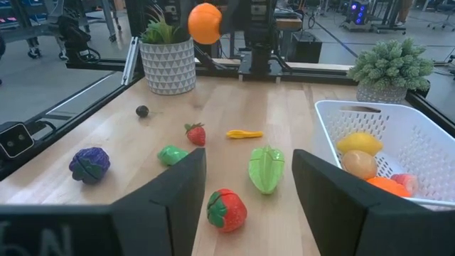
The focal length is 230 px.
(1) Give the vector from the gripper fingertips to the yellow lemon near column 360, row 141 in millimeters, in the camera frame with x forward, y right, z up.
Solution: (240, 194, -4)
